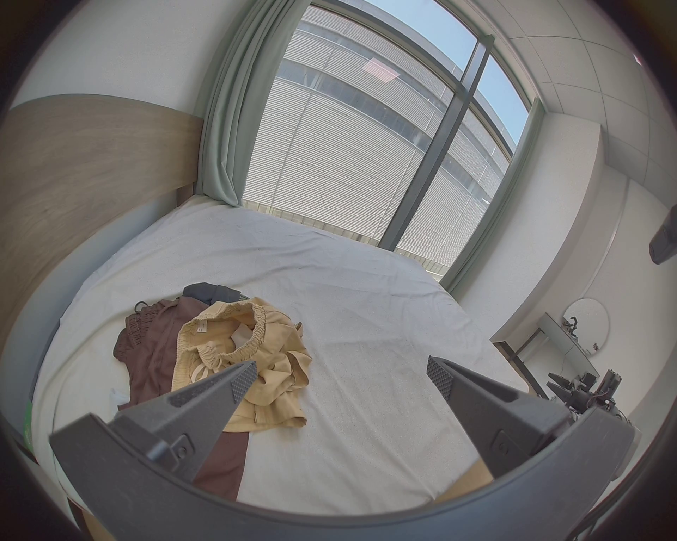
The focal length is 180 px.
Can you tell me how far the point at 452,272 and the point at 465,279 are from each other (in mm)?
210

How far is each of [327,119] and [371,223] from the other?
2.950 ft

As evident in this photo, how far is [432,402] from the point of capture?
44.1 centimetres

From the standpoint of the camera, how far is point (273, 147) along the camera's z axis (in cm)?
102.7

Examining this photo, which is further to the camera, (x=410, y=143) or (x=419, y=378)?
(x=410, y=143)

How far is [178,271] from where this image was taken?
453 millimetres

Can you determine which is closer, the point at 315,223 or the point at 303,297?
the point at 303,297

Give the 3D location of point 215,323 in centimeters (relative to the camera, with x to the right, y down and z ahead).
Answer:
(-27.2, 11.7, 34.9)

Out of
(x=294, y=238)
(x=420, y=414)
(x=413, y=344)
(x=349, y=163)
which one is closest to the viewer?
(x=420, y=414)

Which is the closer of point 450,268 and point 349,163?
point 349,163

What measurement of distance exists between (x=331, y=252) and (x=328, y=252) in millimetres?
24

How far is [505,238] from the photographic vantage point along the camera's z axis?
4.954 feet

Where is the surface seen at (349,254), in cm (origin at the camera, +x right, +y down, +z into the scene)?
(7.4, -10.5, 115.6)

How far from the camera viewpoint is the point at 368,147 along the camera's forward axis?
121.0cm

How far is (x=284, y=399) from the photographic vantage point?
0.300 m

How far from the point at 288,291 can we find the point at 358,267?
50.7 cm

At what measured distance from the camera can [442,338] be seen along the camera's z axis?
755 millimetres

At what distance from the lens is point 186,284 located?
1.420ft

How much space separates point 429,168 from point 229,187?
1502 millimetres

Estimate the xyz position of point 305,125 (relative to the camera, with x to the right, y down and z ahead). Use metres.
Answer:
(-0.218, -0.968, 1.008)

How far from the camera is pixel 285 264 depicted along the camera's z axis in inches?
29.38

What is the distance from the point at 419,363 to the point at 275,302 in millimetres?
539

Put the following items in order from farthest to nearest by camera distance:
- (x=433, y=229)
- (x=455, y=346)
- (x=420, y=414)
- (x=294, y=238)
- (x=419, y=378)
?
(x=433, y=229) > (x=294, y=238) > (x=455, y=346) > (x=419, y=378) > (x=420, y=414)
